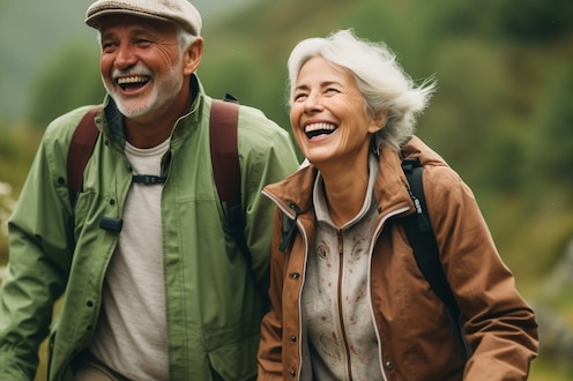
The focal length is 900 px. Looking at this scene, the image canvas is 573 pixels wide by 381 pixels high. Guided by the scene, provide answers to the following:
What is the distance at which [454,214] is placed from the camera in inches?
134

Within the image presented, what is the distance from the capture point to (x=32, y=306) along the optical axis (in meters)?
4.39

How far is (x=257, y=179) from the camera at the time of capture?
4.24 m

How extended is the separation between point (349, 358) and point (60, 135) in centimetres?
185

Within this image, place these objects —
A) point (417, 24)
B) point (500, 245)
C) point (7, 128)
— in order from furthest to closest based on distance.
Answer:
point (417, 24)
point (500, 245)
point (7, 128)

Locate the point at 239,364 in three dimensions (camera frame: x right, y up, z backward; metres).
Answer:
(-0.22, -0.82, -4.24)

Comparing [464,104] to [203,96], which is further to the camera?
[464,104]

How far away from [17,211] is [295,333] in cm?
166

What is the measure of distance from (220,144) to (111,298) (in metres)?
0.90

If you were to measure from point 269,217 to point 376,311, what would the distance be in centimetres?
94

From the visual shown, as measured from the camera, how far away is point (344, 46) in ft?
12.4

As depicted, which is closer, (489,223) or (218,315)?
(218,315)

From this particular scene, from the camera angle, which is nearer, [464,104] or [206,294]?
[206,294]

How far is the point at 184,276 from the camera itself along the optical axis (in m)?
4.11

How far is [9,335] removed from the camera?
4.33 metres

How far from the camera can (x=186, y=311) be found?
4094 millimetres

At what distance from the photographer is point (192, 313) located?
13.4 ft

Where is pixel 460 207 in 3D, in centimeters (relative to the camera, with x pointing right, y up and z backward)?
(66, -6, -341)

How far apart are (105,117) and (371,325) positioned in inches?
68.5

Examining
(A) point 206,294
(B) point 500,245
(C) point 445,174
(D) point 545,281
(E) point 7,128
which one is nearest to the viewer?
(C) point 445,174

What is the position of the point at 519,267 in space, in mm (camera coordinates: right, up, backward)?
(11733, -3875, -45437)

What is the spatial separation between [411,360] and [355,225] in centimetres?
60

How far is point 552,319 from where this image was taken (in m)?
14.3
